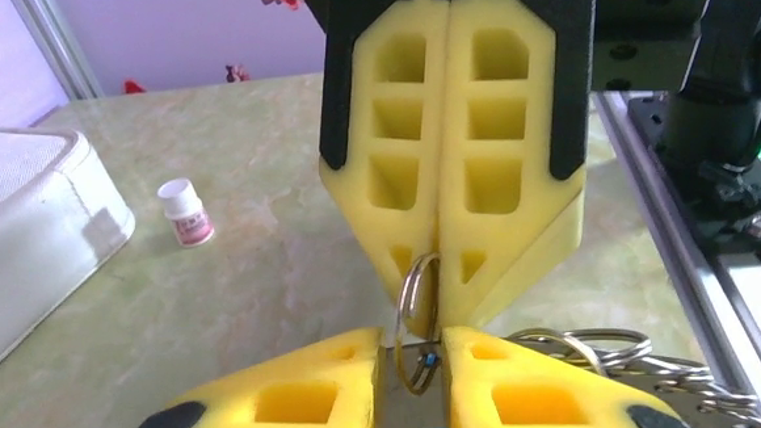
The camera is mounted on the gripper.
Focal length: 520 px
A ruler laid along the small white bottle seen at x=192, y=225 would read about 5.6 cm.
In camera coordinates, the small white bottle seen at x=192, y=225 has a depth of 40.7 cm.
